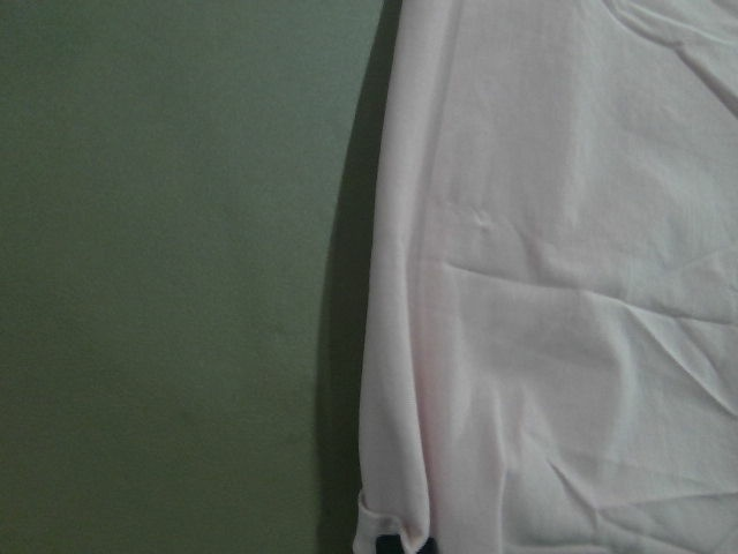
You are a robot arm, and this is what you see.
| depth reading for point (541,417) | 19.2 cm |
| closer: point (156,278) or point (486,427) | point (156,278) |
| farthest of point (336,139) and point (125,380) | point (336,139) |
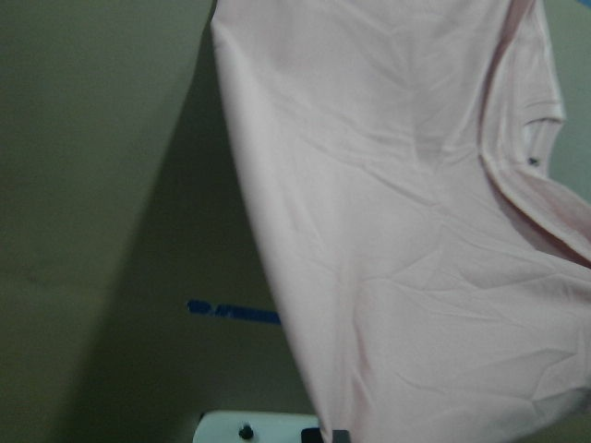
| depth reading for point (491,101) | 43.8 cm |
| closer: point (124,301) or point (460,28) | point (124,301) |
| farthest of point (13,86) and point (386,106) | point (386,106) |
